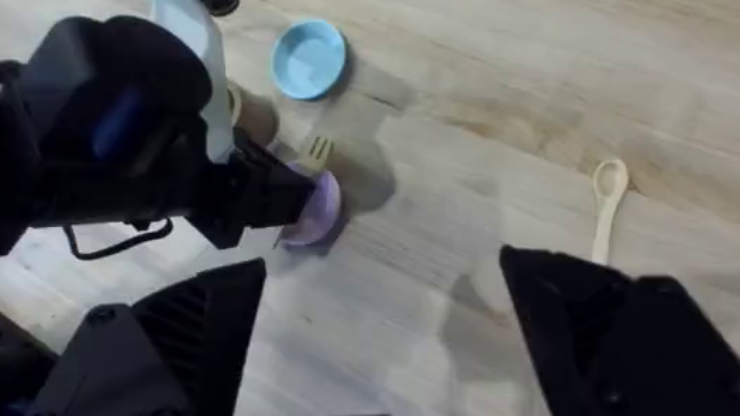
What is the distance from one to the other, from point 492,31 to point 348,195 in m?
0.191

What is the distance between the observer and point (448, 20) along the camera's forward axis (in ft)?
1.520

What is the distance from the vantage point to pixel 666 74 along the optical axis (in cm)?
39.8

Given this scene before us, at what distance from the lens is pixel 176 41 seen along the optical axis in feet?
0.870

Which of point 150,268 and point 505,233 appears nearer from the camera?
point 505,233

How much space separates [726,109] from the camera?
0.381 meters

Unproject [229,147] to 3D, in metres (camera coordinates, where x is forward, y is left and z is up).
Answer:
(0.338, 0.092, 0.039)

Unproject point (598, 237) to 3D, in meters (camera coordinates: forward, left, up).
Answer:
(0.394, -0.176, -0.023)

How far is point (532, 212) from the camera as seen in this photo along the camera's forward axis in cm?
41.7

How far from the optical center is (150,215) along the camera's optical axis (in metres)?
0.315

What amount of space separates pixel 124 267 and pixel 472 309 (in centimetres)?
36.6

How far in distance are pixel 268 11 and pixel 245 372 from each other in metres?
0.358

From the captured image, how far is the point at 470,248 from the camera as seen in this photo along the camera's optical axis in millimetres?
430

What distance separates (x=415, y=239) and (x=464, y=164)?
7.7 centimetres

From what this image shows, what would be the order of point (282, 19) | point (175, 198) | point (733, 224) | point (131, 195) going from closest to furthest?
1. point (131, 195)
2. point (175, 198)
3. point (733, 224)
4. point (282, 19)

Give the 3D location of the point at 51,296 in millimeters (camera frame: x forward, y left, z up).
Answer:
(576, 353, -99)

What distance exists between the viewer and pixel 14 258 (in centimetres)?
60.1

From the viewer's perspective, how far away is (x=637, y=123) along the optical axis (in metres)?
0.399

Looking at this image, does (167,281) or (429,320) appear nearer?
(429,320)

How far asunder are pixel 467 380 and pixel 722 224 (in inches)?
8.80

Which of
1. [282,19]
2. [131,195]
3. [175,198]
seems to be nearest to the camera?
[131,195]

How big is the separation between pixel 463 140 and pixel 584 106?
10.0cm

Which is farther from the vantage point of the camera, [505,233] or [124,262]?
[124,262]
